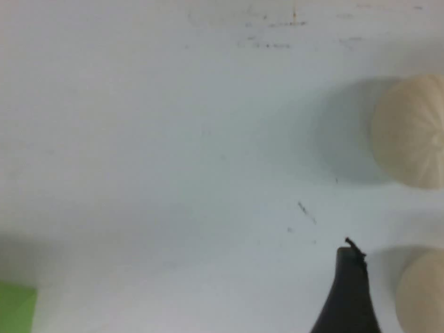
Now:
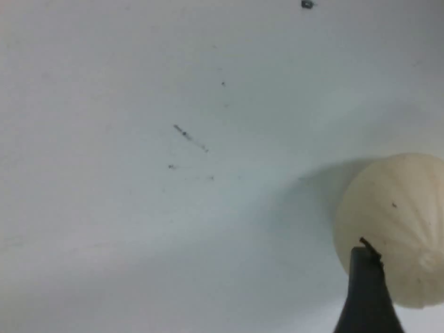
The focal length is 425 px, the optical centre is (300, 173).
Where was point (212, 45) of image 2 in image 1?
[334, 152]
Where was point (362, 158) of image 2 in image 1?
[419, 241]
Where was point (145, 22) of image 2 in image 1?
[294, 131]
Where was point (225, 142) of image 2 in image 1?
[329, 216]
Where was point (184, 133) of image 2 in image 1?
[303, 208]
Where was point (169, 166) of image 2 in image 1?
[288, 226]
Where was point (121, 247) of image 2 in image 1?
[243, 276]
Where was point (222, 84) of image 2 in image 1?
[335, 178]
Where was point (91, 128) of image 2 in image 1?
[243, 193]
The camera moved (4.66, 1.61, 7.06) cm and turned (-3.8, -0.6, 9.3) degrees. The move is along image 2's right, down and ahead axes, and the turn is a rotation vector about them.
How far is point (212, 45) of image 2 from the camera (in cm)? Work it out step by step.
Same point in image 1: (334, 152)
Lens distortion: small
Corrected for the turn = (334, 152) rotated by (3.8, 0.6, -9.3) degrees = (333, 118)
Shift in x = 333 - 212 = 121 px
Pixels from centre = 333 - 300 = 33 px
Depth = (focal length * move right - pixels from centre * move ahead) / shift = (425 * 4.66 - 33 * 7.06) / 121 = (1980.5 - 232.98) / 121 = 1747.52 / 121 = 14.4 cm
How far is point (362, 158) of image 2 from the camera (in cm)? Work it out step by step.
Same point in image 1: (419, 241)
Lens distortion: small
Corrected for the turn = (419, 241) rotated by (3.8, 0.6, -9.3) degrees = (430, 192)
Shift in x = 430 - 362 = 68 px
Pixels from centre = 430 - 300 = 130 px
Depth = (focal length * move right - pixels from centre * move ahead) / shift = (425 * 4.66 - 130 * 7.06) / 68 = (1980.5 - 917.8) / 68 = 1062.7 / 68 = 15.6 cm
